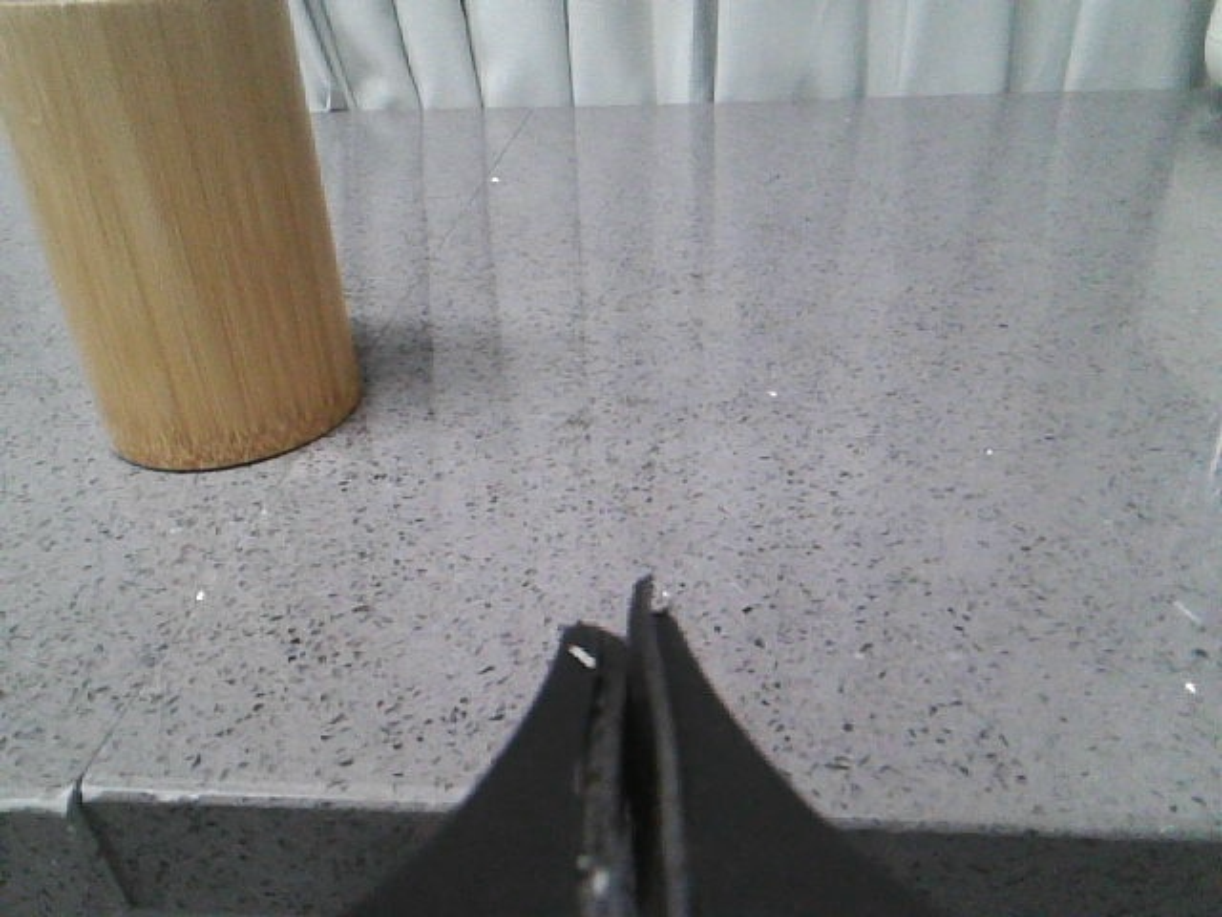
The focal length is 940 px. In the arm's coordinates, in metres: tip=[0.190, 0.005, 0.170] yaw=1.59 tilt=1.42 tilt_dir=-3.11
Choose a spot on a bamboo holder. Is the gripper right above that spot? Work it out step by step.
Bamboo holder: at (191, 222)
Spot straight below the gripper: below the image
Error right in the image ≈ -0.111 m
Error up in the image ≈ 0.159 m
Image right, in the arm's axes = (cos(yaw), sin(yaw)) = (cos(1.59), sin(1.59)) = (-0.019, 1.000)
Image up, in the arm's axes = (-sin(yaw), cos(yaw)) = (-1.000, -0.019)
Move = error right × image right + error up × image up = -0.111 × (-0.019, 1.000) + 0.159 × (-1.000, -0.019) = (-0.157, -0.114) m
Target = tip + move = (0.190, 0.005) + (-0.157, -0.114) = (0.033, -0.109) m
Length of the move = √((-0.157)² + (-0.114)²) = 0.194 m
Lined up (within 0.02 m)? 0.194 ≥ 0.02, so no
